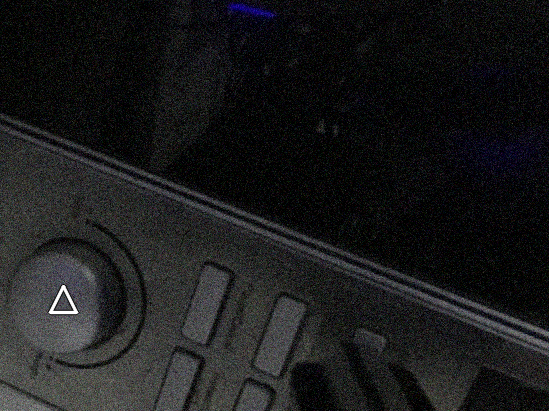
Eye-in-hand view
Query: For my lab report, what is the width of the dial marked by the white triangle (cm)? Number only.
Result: 3.3
